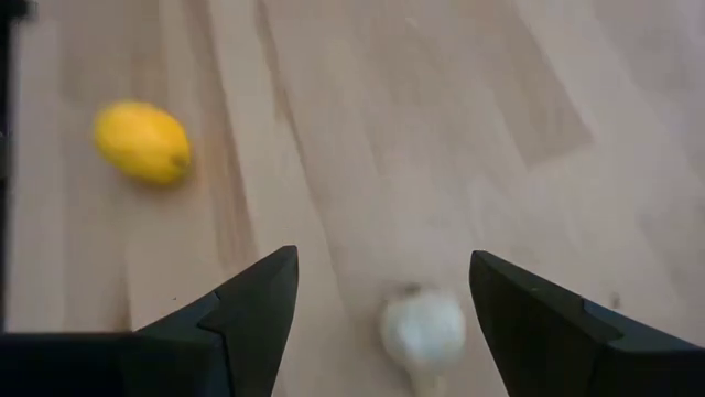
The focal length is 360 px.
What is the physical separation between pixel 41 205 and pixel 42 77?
0.402ft

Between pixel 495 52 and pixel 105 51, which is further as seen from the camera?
pixel 105 51

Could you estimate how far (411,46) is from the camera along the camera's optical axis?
0.894 feet

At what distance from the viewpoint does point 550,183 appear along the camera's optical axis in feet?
0.75

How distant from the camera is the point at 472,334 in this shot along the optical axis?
0.21 meters

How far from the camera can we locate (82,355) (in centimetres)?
3.5

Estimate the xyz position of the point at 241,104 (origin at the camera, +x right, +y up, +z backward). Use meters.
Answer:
(-0.088, 0.074, -0.276)

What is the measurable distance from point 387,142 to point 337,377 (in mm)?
154

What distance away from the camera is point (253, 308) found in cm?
7.0

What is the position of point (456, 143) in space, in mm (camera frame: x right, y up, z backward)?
(69, 39, -245)

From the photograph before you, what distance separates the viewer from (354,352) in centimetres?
21.4

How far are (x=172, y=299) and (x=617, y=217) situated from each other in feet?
0.95

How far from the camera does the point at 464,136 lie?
246 millimetres

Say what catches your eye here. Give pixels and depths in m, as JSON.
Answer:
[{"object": "garlic", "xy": [424, 329], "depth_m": 0.172}]

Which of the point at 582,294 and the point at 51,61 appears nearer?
the point at 582,294

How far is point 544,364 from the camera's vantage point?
0.235ft

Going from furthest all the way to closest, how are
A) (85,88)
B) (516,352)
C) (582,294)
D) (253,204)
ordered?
(85,88), (253,204), (582,294), (516,352)

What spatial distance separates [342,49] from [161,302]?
225 mm
